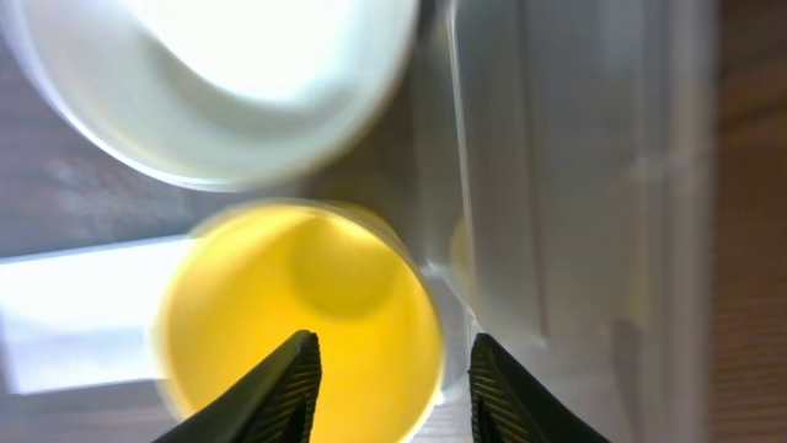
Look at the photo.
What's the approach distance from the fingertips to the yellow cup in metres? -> 0.09 meters
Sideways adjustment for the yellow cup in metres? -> 0.04 meters to the left
